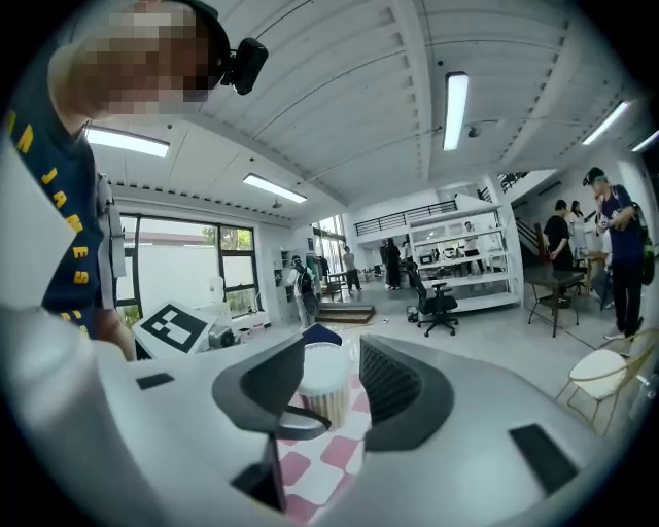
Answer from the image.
I want to know how far point 278,125 is from the camera. Estimated at 141 centimetres.
Relative to the camera, is point 448,175 farther off than point 250,181? Return a boolean. True
Roughly how far is point 204,301 from point 278,125 in the actual scene? Looks like 334 centimetres.
